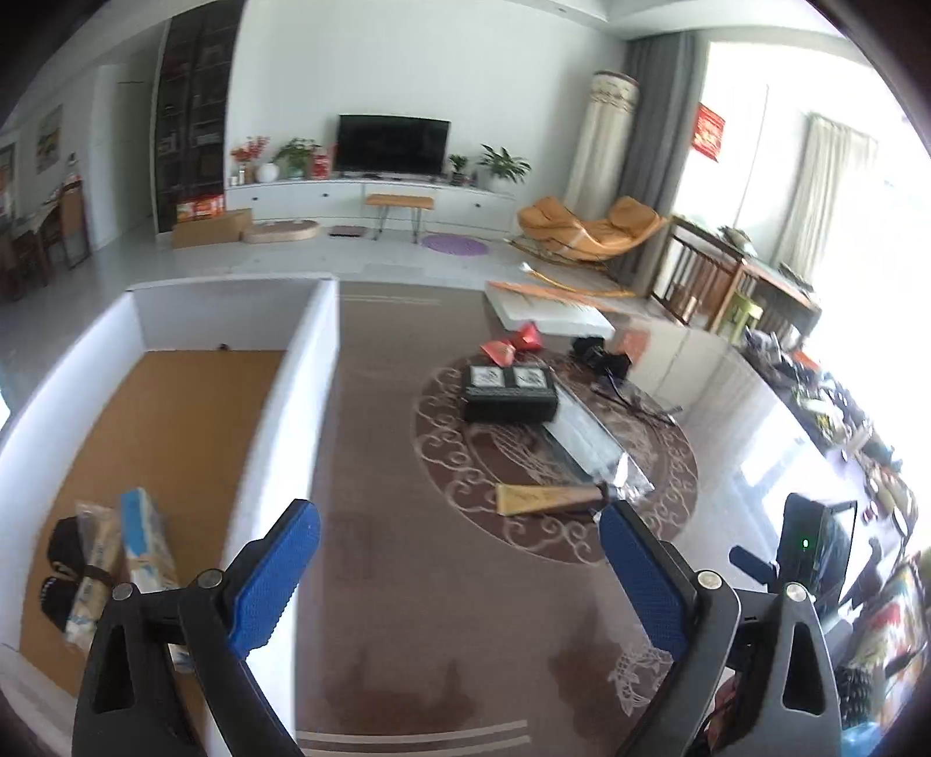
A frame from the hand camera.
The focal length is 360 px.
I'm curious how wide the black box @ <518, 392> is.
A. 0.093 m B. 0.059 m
B
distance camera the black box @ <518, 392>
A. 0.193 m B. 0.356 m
B
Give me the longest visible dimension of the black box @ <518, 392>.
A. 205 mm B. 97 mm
B
